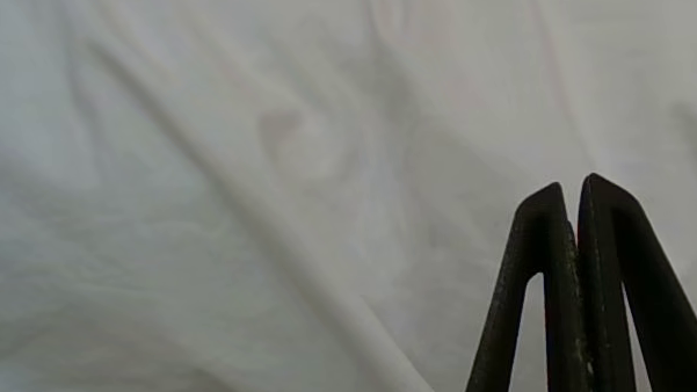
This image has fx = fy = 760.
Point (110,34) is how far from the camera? 335 mm
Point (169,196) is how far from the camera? 326 mm
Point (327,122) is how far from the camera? 335 mm
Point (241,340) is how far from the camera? 335 mm
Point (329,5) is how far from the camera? 352 mm
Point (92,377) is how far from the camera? 375 mm
